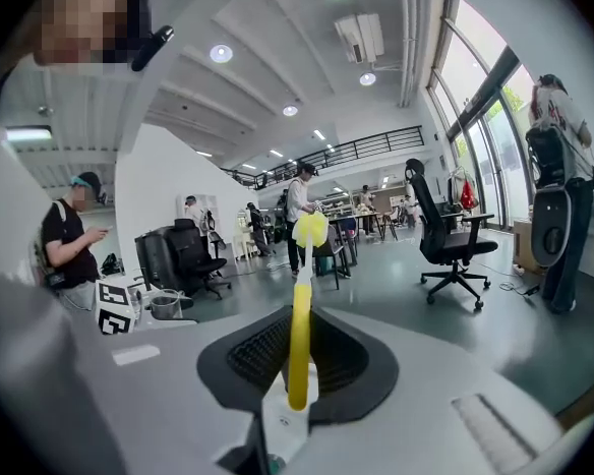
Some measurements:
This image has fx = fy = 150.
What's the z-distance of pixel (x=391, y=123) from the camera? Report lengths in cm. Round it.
417 centimetres
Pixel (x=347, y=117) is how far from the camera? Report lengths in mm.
4862 millimetres
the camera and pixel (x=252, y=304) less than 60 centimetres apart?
nope
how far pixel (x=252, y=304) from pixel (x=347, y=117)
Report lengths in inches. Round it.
267 inches
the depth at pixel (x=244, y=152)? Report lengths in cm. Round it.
746 centimetres
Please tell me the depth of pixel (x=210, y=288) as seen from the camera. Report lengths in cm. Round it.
184 centimetres
